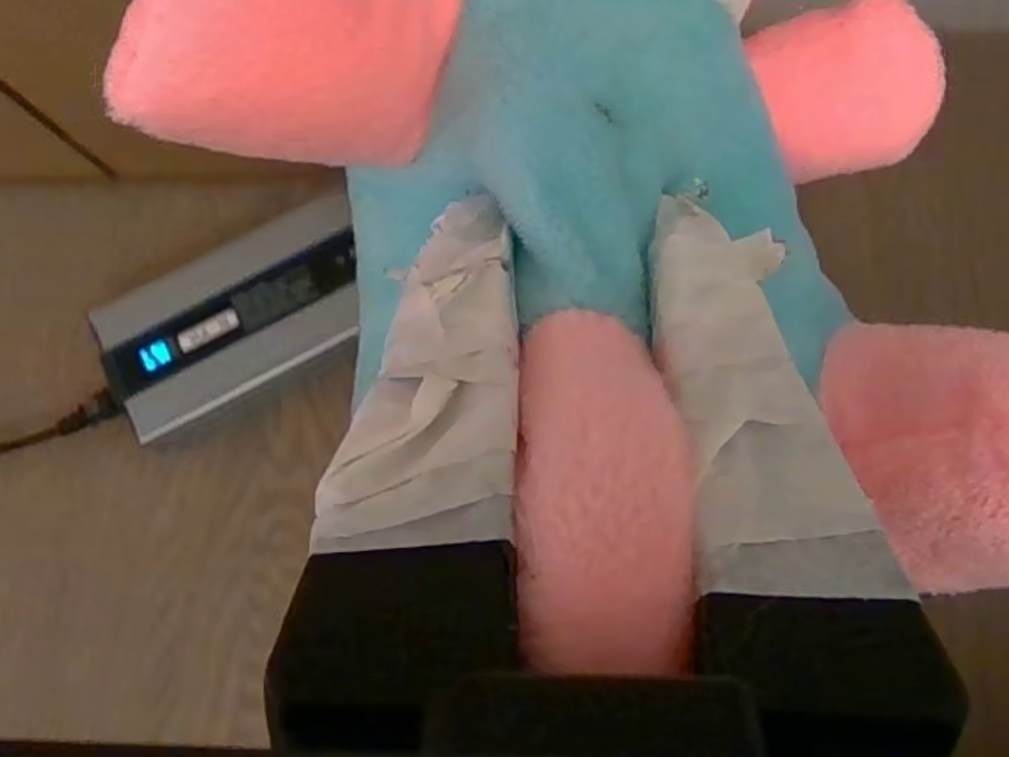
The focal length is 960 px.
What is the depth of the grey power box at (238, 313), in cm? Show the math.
Real size ≈ 10.5 cm
Edges: (209, 255), (274, 384)
Apparent size = sqrt((274 - 209)^2 + (384 - 255)^2) = 144 px
Distance from the camera = focal length * real size / apparent size = 960 * 10.5 / 144 = 70.0 cm
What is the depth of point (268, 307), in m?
0.672
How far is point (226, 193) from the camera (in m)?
0.754
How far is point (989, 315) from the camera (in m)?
0.678
